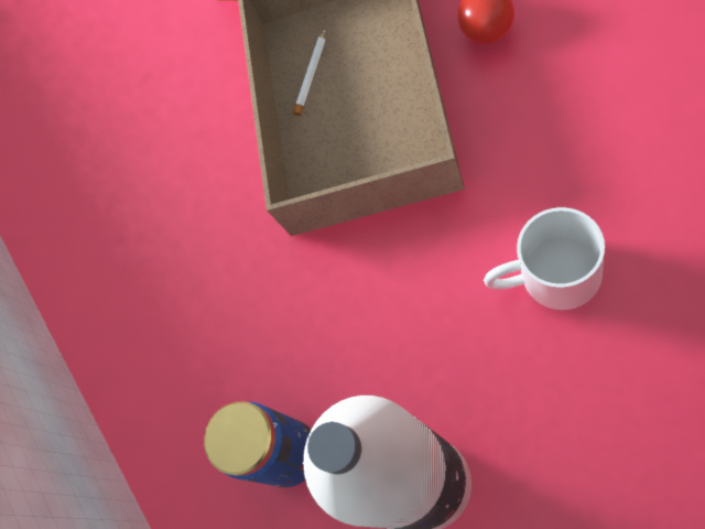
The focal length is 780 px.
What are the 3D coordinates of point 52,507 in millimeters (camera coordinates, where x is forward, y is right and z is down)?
(787, -304, 246)

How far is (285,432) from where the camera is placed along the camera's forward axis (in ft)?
2.283

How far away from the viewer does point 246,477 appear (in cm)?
67.8

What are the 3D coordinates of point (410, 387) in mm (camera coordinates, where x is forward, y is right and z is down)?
(782, 58, 123)

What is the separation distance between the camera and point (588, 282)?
708mm

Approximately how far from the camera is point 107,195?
0.963 meters

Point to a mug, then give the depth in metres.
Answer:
(556, 259), 0.780 metres

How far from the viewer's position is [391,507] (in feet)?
1.678

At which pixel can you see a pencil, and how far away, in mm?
[308, 75], 925 mm

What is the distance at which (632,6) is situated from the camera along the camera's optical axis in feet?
2.801

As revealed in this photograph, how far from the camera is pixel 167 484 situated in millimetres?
818

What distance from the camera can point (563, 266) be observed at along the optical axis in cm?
77.6

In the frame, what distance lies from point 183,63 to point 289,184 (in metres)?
0.244

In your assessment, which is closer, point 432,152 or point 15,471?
point 15,471

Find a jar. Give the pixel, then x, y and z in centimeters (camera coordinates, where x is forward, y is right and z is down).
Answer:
(257, 444), at (66.5, -8.1, 15.4)

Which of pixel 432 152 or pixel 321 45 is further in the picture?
pixel 321 45

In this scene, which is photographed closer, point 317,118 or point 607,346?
point 607,346

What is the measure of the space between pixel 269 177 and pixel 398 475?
415 millimetres

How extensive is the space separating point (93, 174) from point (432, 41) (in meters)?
0.451

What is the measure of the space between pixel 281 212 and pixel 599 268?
0.324 meters

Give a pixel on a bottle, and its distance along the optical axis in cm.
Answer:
(383,467), 49.4 cm
